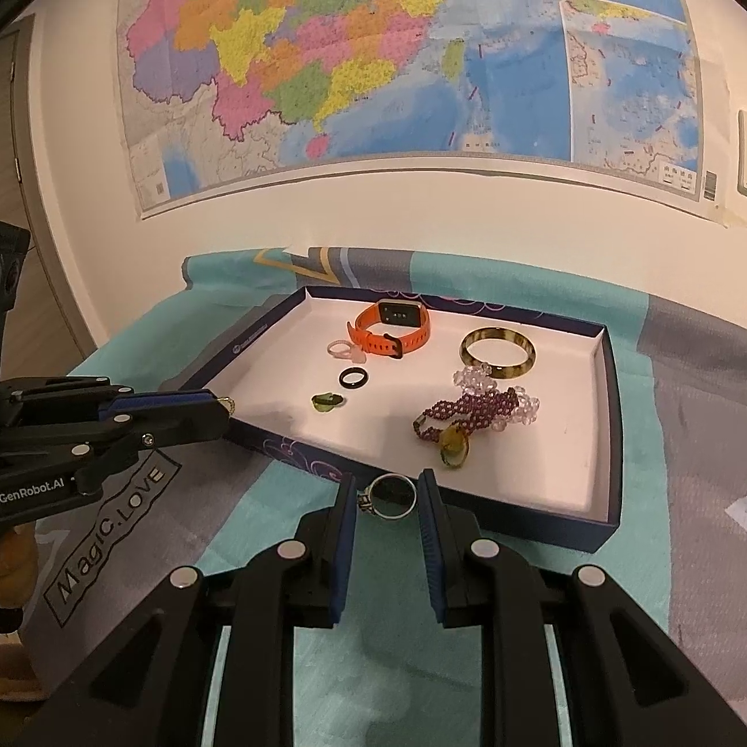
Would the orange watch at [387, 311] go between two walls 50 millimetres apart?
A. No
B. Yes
A.
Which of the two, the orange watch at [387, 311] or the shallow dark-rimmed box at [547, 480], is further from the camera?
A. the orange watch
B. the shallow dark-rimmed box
A.
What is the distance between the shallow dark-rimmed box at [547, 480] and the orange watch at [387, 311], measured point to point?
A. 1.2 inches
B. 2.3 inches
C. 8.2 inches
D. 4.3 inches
C.
